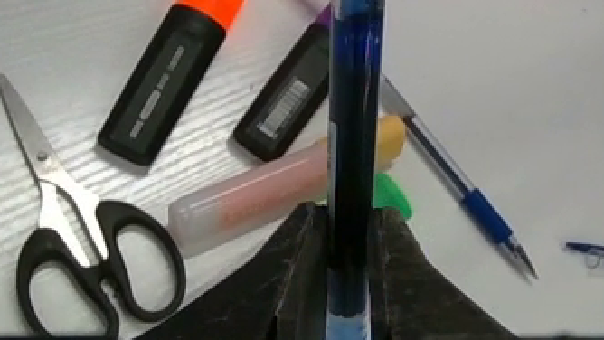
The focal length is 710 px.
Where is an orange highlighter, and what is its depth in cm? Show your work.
Pixel: (167, 75)
Edge pixels: (148, 47), (202, 77)
Size in pixels = √((202 − 148)² + (77 − 47)²) = 62 px
Real size ≈ 2.5 cm
Depth = focal length × real size / size in pixels = 710 × 2.5 / 62 = 28.6 cm
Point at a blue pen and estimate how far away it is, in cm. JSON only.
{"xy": [353, 116], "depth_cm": 14.0}
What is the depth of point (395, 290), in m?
0.095
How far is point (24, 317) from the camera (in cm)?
24.6
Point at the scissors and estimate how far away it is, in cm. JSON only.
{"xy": [51, 243], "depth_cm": 25.8}
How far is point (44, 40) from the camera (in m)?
0.292
